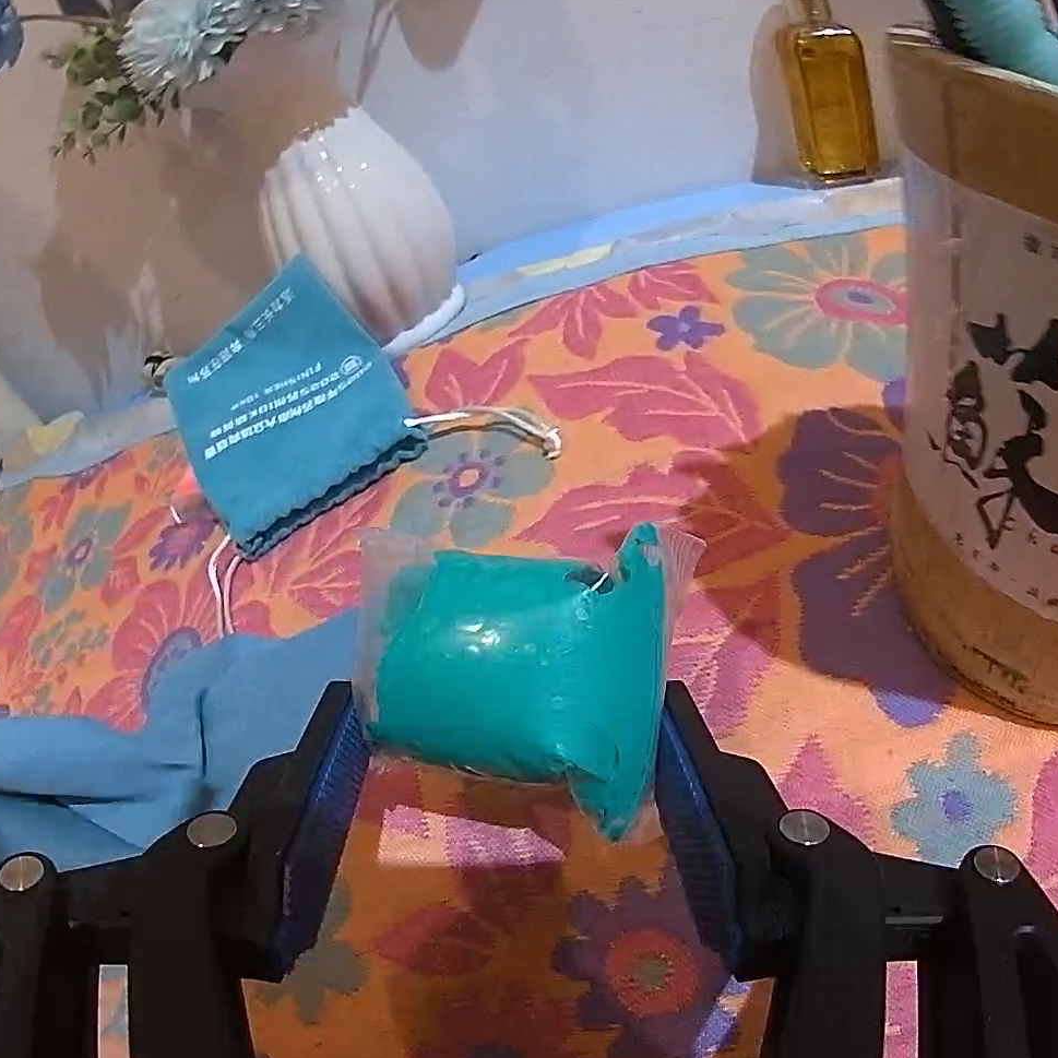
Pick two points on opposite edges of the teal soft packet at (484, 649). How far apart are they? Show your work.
Real span: about 5.3 cm
Edge pixels: (357, 623), (664, 688)
Span in the image = sqrt((664 - 357)^2 + (688 - 623)^2) = 314 px
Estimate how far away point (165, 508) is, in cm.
29.9
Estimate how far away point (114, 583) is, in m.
0.274
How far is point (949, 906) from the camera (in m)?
0.061
